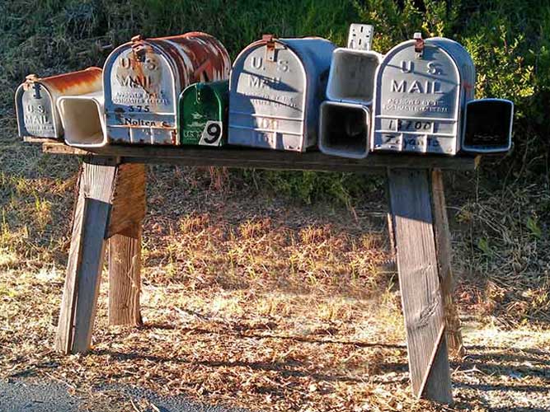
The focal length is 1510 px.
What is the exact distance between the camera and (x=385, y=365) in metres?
7.04

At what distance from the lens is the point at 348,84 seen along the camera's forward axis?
5.96 meters

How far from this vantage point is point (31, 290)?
8953mm

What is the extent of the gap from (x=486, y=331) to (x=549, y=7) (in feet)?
13.3

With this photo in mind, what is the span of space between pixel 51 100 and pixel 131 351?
5.10 ft

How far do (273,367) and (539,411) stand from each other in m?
1.32

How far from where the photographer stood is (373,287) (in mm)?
9328

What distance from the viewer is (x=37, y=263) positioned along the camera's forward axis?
392 inches

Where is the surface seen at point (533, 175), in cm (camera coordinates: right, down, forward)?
(181, -22, 1060)

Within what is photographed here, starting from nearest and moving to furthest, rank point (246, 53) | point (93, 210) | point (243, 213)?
1. point (246, 53)
2. point (93, 210)
3. point (243, 213)

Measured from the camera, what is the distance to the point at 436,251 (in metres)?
5.92

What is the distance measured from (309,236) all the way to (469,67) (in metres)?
4.91

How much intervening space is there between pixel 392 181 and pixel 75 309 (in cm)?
176

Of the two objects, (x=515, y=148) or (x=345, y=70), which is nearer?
(x=345, y=70)

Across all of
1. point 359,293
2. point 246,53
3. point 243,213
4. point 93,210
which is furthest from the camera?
point 243,213

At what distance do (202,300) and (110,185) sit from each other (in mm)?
2441

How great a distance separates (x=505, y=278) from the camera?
30.8 feet

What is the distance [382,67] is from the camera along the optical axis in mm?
5367

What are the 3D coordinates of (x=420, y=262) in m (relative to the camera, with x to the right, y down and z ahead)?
(0.57, 0.22, 5.96)

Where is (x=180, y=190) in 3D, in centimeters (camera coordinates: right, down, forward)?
(-72, -12, 1160)

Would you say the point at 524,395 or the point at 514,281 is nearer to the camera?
the point at 524,395

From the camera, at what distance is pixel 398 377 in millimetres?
6770

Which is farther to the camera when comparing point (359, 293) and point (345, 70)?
point (359, 293)
